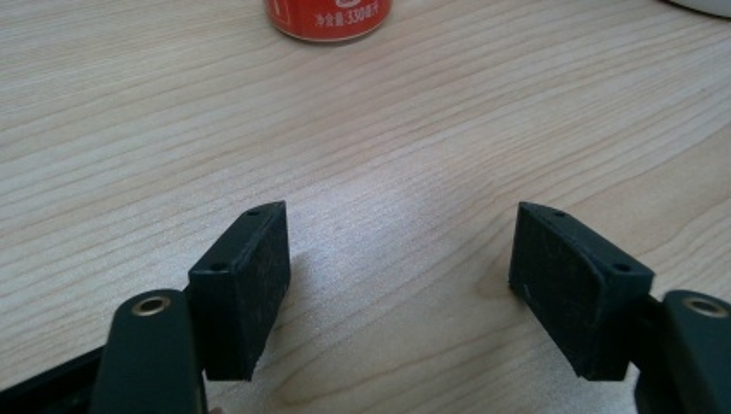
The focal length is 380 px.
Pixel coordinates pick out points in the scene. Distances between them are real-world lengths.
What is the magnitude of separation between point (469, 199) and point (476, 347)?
4.6 cm

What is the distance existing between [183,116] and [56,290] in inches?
2.72

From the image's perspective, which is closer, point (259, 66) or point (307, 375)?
point (307, 375)

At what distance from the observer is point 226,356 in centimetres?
6.7

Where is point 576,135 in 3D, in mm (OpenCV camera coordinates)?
(76, -26, 134)

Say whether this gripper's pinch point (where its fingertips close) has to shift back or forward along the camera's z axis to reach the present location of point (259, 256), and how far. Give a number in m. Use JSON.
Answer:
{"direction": "back", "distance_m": 0.040}

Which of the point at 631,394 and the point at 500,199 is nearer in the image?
the point at 631,394

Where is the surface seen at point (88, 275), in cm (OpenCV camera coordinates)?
(-8.0, 2.0, 10.8)

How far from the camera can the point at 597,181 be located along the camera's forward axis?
0.124 metres

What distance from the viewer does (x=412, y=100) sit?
0.142m

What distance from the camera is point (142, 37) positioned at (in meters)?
0.160

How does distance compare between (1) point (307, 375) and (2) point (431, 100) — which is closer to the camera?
(1) point (307, 375)

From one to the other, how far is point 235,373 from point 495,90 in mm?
131

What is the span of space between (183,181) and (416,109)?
8.6 centimetres

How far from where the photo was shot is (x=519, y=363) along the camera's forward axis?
96 mm

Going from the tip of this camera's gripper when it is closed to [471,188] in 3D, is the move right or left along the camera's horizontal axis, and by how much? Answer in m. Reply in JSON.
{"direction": "right", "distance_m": 0.025}

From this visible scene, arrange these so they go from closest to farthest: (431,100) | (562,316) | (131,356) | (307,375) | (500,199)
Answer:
(131,356) → (562,316) → (307,375) → (500,199) → (431,100)

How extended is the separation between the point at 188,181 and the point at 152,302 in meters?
0.069

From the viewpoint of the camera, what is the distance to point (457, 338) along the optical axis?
99mm

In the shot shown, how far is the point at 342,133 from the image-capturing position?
13.4 centimetres

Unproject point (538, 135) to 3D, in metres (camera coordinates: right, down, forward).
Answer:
(0.062, -0.026, 0.134)

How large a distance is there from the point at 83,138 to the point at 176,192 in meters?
0.045

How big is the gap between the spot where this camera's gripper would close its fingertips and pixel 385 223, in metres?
0.005

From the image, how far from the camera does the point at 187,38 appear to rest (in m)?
0.160

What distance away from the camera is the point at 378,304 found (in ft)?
0.341

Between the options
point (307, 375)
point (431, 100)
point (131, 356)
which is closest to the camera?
point (131, 356)

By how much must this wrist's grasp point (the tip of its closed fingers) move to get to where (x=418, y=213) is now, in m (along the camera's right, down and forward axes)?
(0.007, -0.006, 0.004)
